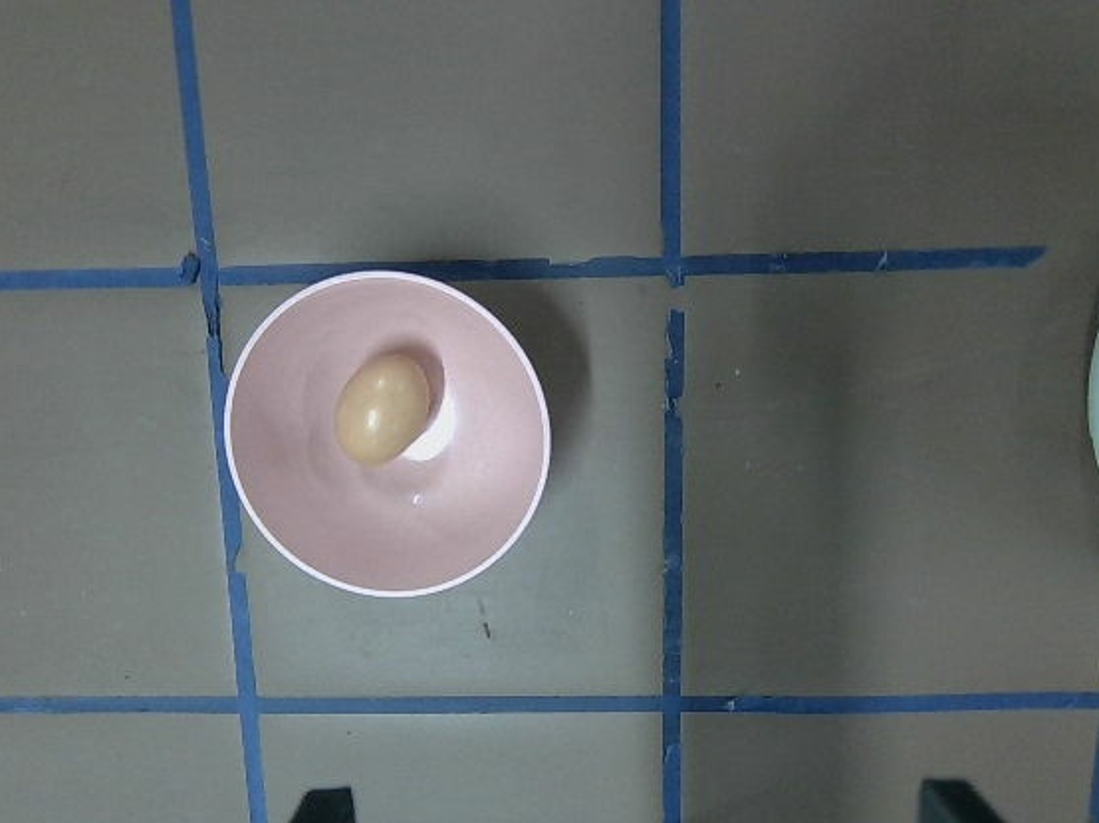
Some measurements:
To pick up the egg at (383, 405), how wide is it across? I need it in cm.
5.4cm
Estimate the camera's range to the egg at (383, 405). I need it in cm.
44.9cm
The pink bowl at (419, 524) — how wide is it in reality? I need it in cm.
15.1cm
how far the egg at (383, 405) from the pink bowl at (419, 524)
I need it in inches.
2.6in
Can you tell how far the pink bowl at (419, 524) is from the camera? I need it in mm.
473mm
